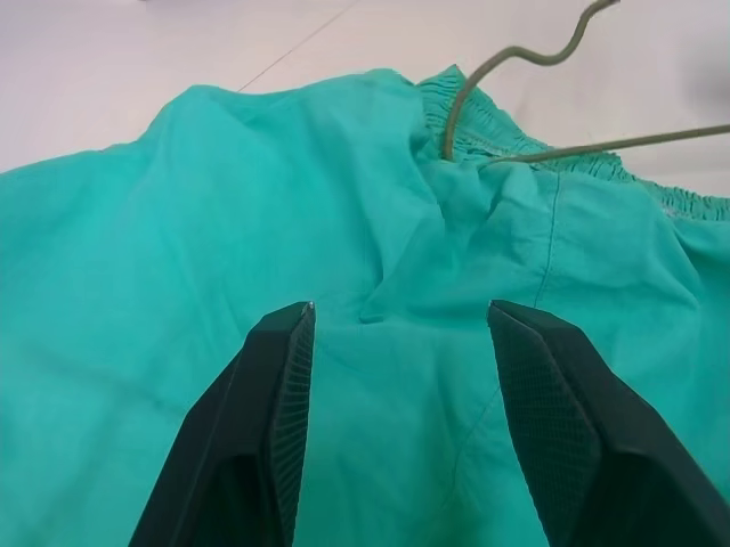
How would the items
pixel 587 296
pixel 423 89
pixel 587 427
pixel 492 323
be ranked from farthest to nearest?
pixel 423 89, pixel 587 296, pixel 492 323, pixel 587 427

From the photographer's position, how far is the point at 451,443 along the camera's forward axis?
0.12 meters

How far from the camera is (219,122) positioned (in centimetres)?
19.7

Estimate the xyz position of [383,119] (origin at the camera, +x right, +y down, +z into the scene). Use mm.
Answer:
(8, -67, 191)

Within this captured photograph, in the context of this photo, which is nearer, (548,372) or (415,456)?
(548,372)

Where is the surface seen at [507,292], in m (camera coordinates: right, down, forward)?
(0.048, 0.006, 0.152)

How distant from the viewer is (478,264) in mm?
160

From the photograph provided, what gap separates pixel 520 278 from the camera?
0.15 meters

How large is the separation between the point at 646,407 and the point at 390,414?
2.91 inches

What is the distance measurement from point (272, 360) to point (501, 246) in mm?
110

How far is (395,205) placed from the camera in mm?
169

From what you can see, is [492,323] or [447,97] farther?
[447,97]

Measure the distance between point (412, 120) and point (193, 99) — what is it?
0.10m

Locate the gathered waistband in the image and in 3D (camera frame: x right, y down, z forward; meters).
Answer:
(479,115), at (0.053, -0.075, 0.208)

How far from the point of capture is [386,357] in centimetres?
13.7

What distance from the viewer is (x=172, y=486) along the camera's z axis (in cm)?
5.8

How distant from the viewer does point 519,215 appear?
160mm

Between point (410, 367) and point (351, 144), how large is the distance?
0.10 m
